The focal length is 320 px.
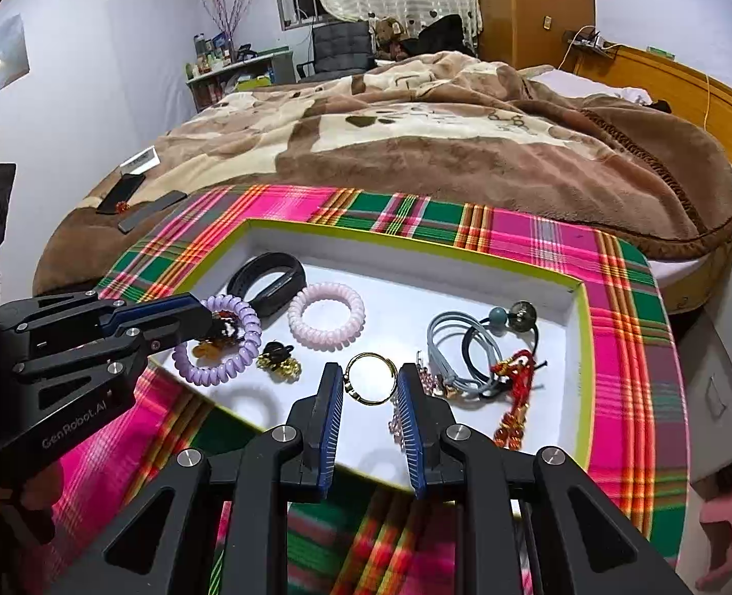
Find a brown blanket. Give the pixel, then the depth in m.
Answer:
(446,121), 0.642 m

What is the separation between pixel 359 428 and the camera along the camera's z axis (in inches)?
6.44

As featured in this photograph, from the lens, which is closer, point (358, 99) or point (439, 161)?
point (439, 161)

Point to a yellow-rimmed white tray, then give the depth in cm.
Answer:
[582, 341], 15.7 cm

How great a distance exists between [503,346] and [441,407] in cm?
11.7

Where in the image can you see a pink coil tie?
[326,315]

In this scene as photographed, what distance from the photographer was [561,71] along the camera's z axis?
3.446ft

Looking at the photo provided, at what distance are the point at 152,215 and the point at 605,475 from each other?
0.696 meters

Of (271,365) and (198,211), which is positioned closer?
(271,365)

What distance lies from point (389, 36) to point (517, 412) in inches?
97.47

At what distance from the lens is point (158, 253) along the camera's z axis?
310 mm

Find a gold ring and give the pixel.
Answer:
(370, 379)

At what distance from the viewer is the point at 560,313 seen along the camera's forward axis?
0.634ft

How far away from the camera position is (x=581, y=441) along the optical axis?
0.381 feet

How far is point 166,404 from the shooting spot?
0.181 metres

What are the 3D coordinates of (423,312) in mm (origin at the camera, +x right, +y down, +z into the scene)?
(40, 10, 213)

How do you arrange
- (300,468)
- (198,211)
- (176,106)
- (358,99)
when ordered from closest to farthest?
(300,468), (198,211), (358,99), (176,106)

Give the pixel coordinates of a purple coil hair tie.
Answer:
(219, 341)

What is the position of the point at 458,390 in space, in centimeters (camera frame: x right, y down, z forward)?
(5.3, 5.3, 17.0)

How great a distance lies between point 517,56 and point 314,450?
2009mm

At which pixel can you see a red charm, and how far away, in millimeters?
[515,392], 151 millimeters

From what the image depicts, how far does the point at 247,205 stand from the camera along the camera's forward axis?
0.352 meters

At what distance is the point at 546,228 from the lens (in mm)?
268
